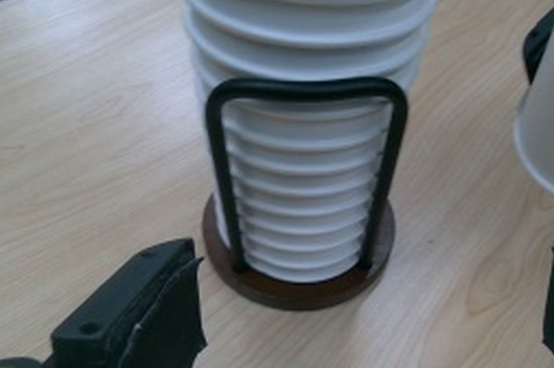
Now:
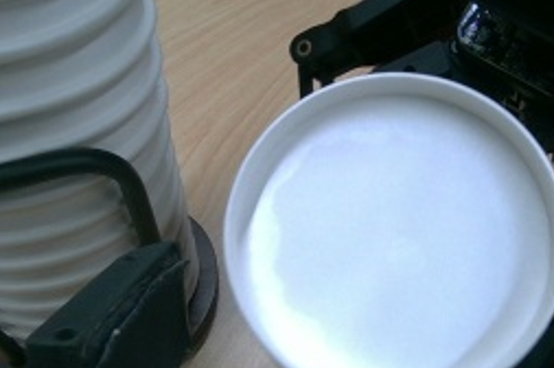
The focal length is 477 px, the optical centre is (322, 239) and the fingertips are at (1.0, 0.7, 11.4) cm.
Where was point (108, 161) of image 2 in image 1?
[395, 90]
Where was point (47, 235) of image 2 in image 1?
[327, 146]
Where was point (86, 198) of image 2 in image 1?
[363, 121]
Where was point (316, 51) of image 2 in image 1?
[540, 36]
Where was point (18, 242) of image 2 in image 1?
[306, 148]
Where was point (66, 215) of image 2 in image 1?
[343, 134]
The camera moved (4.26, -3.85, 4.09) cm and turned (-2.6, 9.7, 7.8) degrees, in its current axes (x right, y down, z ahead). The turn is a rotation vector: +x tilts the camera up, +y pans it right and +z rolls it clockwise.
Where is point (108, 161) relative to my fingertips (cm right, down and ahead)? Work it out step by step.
In image 1: (395, 90)
Lens distortion: small
With the camera's turn undone = (395, 90) rotated by (2.6, -9.7, -7.8) degrees = (292, 64)
Shift in x = 292 - 108 = 184 px
Pixels from centre = 292 - 322 = -30 px
Depth = (focal length * move right - pixels from centre * move ahead) / shift = (477 * 4.26 - (-30) * 4.09) / 184 = (2032.02 - (-122.7)) / 184 = 2154.72 / 184 = 11.7 cm
Right of the camera = (x - centre x) * depth / focal length = (108 - 322) * 11.7 / 477 = -5.2 cm
Down from the camera = (y - centre y) * depth / focal length = (161 - 239) * 11.7 / 477 = -1.9 cm
Offset = (right, down, depth) - fingertips = (-5.2, -1.9, 11.7) - (1.0, 0.7, 11.4) = (-6.2, -2.6, 0.3) cm
Between the fingers? no
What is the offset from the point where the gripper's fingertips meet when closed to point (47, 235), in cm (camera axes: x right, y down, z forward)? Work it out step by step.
In image 1: (327, 146)
Lens distortion: small
With the camera's turn undone = (327, 146) rotated by (2.6, -9.7, -7.8) degrees = (231, 128)
Shift in x = 231 - 47 = 184 px
Pixels from centre = 231 - 322 = -91 px
Depth = (focal length * move right - pixels from centre * move ahead) / shift = (477 * 4.26 - (-91) * 4.09) / 184 = (2032.02 - (-372.19)) / 184 = 2404.21 / 184 = 13.1 cm
Right of the camera = (x - centre x) * depth / focal length = (47 - 322) * 13.1 / 477 = -7.6 cm
Down from the camera = (y - centre y) * depth / focal length = (235 - 239) * 13.1 / 477 = -0.1 cm
Offset = (right, down, depth) - fingertips = (-7.6, -0.1, 13.1) - (1.0, 0.7, 11.4) = (-8.6, -0.8, 1.7) cm
Between the fingers? no
